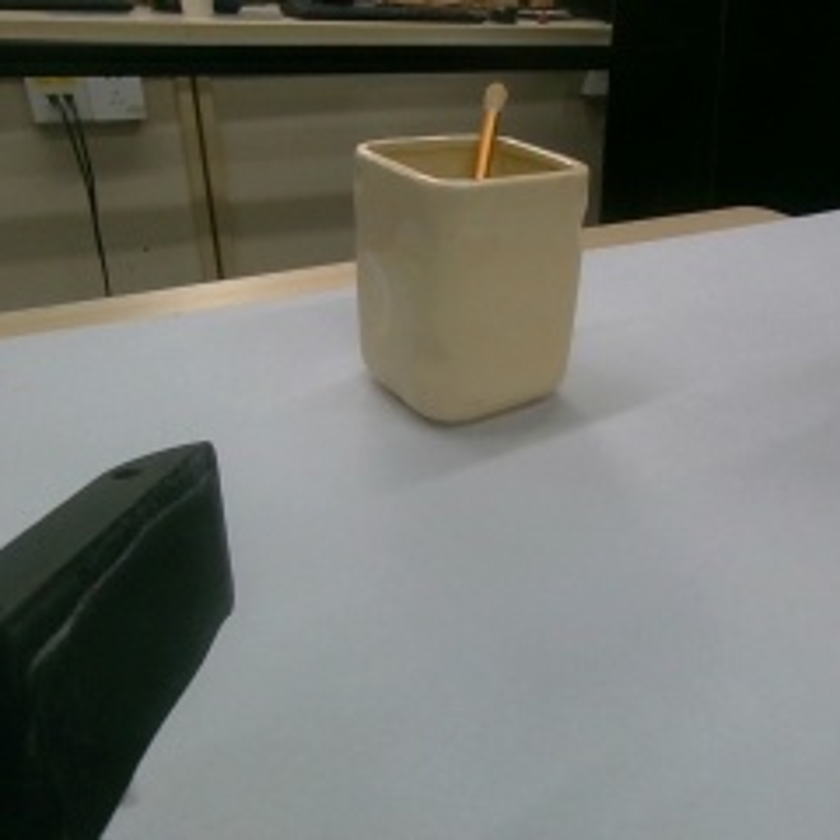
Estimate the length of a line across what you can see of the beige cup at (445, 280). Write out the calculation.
Actual size ≈ 9.6 cm
Endpoints: (358, 280), (575, 280)
Size in pixels = 575 - 358 = 217 px
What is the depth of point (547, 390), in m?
0.360
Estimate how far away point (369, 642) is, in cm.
23.2
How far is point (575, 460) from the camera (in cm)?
32.5
